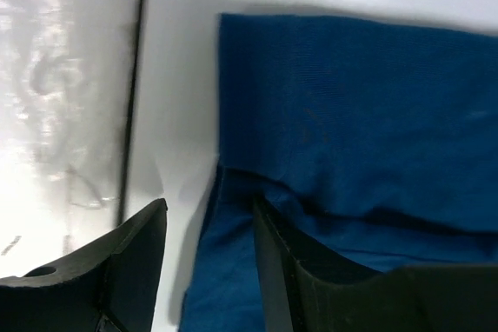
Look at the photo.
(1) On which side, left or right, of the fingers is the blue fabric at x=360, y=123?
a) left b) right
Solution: b) right
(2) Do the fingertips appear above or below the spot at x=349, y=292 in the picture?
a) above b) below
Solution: a) above
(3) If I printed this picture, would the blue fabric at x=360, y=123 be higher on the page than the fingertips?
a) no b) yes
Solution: b) yes
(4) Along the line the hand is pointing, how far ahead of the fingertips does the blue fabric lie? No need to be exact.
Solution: 19 mm.
